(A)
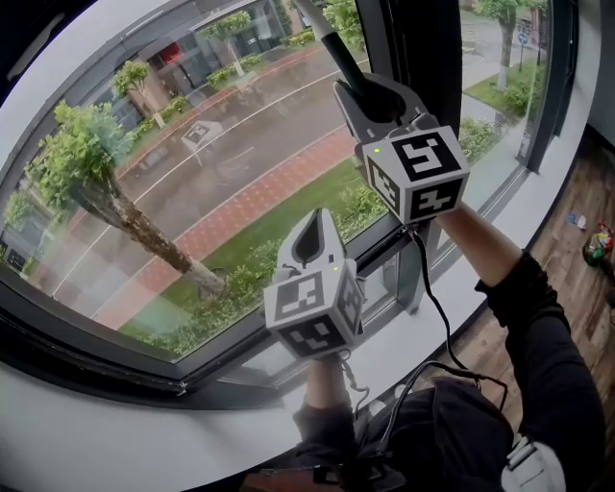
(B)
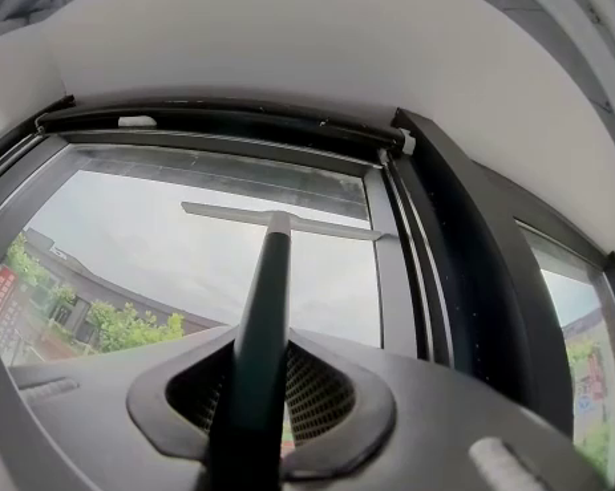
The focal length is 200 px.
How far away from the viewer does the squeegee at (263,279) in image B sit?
around 0.109 m

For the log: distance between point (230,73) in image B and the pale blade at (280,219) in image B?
around 0.375 m

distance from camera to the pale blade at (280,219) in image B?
around 0.148 m

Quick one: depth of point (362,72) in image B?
around 0.298 m

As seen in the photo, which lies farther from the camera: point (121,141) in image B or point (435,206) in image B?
point (121,141) in image B

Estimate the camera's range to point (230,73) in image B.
around 0.296 m

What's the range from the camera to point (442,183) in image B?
around 0.219 m

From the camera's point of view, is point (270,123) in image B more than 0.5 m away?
no

